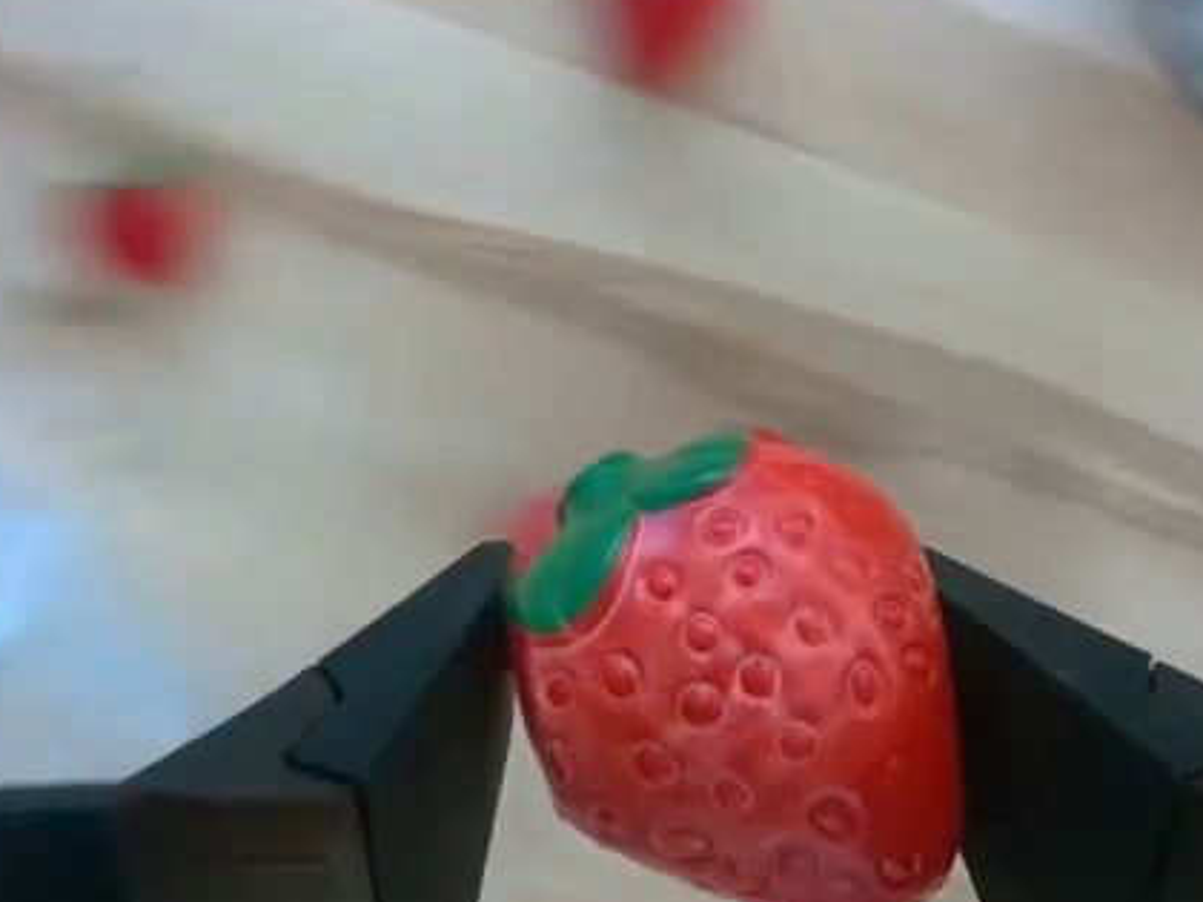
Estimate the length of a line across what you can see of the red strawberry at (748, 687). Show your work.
Physical size ≈ 3.8 cm
Opposite edges: (526, 719), (946, 660)
Size in pixels = √((946 − 526)² + (719 − 660)²) = 424 px
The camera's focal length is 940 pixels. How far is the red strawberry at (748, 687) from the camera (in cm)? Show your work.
Depth = focal length × physical size ÷ size in pixels = 940 × 3.8 ÷ 424 = 8.4 cm
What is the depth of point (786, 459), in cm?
8.6
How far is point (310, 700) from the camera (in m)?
0.067
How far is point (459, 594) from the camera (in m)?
0.089
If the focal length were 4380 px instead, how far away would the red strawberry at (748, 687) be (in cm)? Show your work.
Depth = focal length × physical size ÷ size in pixels = 4380 × 3.8 ÷ 424 = 39.3 cm
